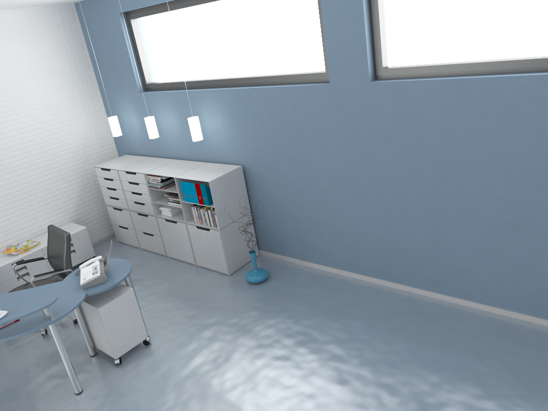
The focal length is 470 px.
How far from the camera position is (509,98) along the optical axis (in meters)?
3.37

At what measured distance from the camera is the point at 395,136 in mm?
4047

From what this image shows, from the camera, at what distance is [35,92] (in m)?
5.99

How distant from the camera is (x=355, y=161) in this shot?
14.4 feet

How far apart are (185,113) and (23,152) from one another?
2.16m

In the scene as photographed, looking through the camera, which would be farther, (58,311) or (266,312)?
(266,312)

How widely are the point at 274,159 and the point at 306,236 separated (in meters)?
0.91

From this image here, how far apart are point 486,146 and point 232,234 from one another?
2829 millimetres

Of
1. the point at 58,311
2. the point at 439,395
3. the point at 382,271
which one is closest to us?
the point at 439,395

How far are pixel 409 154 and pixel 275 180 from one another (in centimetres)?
161

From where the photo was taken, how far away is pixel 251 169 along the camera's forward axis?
5.32 m

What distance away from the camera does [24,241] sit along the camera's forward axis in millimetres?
6108

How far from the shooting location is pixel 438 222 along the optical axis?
4.11 metres

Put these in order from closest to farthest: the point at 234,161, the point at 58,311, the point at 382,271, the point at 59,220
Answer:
the point at 58,311 → the point at 382,271 → the point at 234,161 → the point at 59,220

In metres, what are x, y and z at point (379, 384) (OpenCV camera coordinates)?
(0.78, 1.33, 3.54)

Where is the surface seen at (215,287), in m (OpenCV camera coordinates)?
(-0.64, 0.90, 5.22)

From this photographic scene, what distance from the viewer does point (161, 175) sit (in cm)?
550

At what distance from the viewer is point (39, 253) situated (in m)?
5.81

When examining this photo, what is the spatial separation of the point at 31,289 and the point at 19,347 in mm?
960

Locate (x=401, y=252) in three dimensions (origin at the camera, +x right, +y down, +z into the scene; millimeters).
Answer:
(1198, 446, 4473)

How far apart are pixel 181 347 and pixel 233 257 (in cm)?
134

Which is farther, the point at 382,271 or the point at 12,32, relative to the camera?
the point at 12,32
